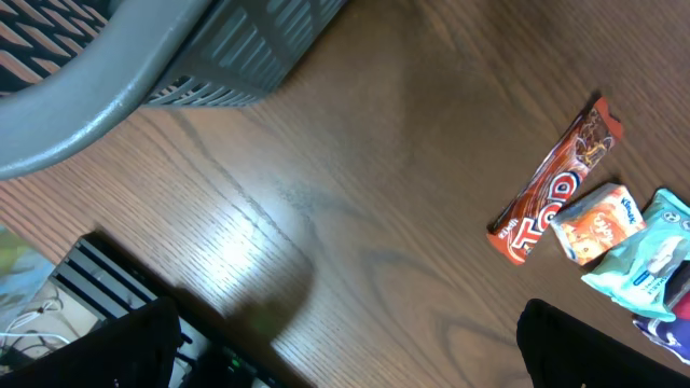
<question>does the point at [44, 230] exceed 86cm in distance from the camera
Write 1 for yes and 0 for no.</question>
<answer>0</answer>
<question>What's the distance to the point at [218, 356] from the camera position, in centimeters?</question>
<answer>About 35.6cm.</answer>
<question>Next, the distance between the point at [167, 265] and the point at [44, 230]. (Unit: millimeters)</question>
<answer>About 136mm.</answer>
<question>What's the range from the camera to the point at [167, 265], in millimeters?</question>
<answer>About 375mm.</answer>
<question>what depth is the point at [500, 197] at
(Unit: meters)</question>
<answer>About 0.365m.</answer>
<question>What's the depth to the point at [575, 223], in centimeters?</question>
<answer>About 33.7cm.</answer>
